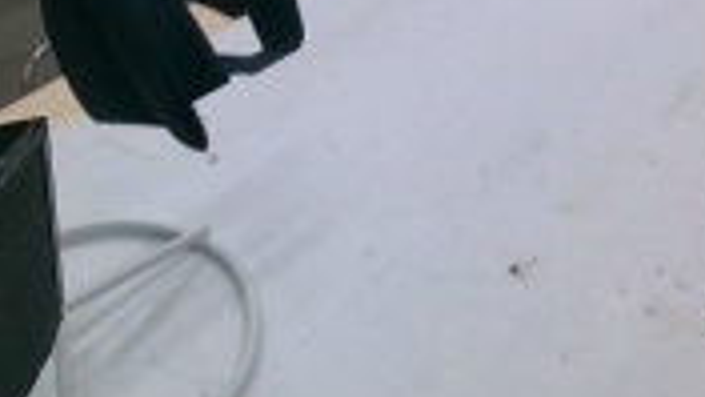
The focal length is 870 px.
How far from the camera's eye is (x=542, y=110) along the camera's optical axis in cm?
41.1

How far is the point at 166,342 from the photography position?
330 mm

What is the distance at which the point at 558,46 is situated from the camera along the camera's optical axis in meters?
0.450

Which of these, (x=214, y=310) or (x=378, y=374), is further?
(x=214, y=310)

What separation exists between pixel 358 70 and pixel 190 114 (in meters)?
0.270

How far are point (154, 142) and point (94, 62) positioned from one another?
23.9 centimetres

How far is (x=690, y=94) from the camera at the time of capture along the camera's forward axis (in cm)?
40.8

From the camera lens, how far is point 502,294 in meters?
0.331

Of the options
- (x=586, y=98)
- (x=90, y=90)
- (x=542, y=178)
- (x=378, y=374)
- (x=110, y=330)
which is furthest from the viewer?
(x=586, y=98)

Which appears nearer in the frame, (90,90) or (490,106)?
(90,90)

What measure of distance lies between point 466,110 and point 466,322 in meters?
0.130

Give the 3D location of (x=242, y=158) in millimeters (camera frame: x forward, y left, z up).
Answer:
(411, 53, 19)

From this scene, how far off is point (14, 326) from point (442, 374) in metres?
0.236

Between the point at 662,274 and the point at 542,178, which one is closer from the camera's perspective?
the point at 662,274

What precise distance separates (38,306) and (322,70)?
1.237ft

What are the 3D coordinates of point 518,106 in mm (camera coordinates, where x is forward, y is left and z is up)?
(417, -78, 44)

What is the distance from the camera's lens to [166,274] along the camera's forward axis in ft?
1.169

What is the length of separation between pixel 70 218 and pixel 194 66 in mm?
226

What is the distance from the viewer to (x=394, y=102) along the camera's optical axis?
0.431 metres

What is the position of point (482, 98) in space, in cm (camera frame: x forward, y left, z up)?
(42.4, -6.2, 4.9)

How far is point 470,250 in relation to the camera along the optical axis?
1.143 ft

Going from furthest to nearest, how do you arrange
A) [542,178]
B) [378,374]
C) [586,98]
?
[586,98] > [542,178] > [378,374]

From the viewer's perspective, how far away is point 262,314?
33.6 centimetres
